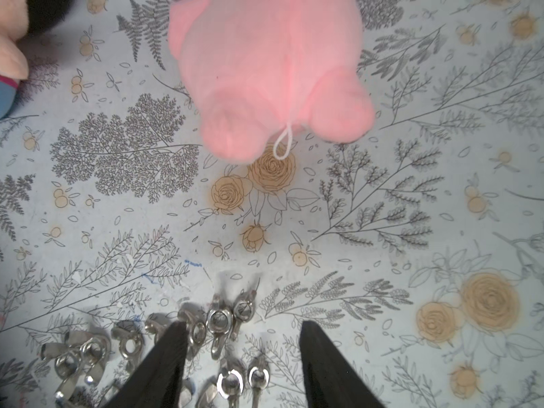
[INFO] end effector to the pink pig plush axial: 62 millimeters
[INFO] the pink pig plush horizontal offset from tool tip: 11 millimeters to the right
